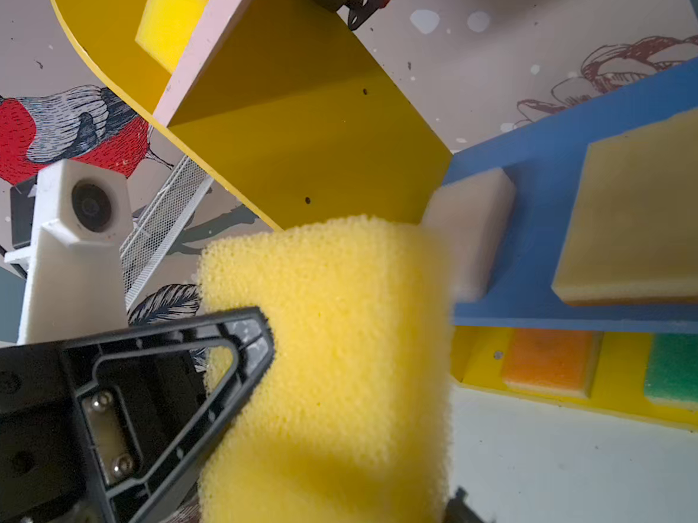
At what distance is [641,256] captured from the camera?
254mm

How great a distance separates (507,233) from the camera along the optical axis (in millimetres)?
361

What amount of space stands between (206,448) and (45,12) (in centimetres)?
77.3

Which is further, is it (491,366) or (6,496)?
(491,366)

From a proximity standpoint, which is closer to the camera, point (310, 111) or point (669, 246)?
point (669, 246)

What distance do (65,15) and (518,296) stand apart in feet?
1.200

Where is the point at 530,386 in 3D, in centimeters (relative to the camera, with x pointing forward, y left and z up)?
(40.2, -16.2, -11.0)

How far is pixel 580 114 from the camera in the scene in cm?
38.7

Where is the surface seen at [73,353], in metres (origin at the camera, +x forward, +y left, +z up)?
(0.118, 0.093, -0.029)

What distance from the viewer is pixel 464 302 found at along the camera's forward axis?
34.6 cm

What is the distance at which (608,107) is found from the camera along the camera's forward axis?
36.8cm

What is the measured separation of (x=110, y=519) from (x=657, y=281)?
10.78 inches

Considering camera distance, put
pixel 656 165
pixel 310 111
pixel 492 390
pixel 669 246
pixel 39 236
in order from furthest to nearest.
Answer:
pixel 492 390 → pixel 310 111 → pixel 656 165 → pixel 669 246 → pixel 39 236

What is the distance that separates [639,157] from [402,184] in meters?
0.189

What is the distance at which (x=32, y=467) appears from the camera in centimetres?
10.6

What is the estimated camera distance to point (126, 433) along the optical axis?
0.118 meters

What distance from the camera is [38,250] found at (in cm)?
13.9

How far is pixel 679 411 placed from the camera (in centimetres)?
33.6

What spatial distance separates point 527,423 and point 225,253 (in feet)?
1.270

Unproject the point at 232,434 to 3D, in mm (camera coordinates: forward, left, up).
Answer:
(112, 35, -49)

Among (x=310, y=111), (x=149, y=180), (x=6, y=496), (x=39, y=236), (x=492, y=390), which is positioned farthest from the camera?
(x=149, y=180)

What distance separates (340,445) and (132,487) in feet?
0.228

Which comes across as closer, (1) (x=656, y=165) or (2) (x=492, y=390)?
(1) (x=656, y=165)
